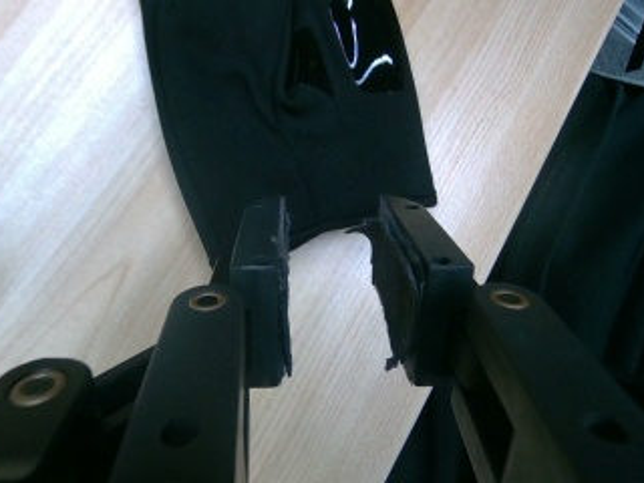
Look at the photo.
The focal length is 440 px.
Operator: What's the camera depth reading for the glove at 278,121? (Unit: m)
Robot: 0.164
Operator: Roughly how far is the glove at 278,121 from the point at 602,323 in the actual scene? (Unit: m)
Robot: 0.174
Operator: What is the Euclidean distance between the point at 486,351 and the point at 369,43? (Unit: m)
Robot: 0.146
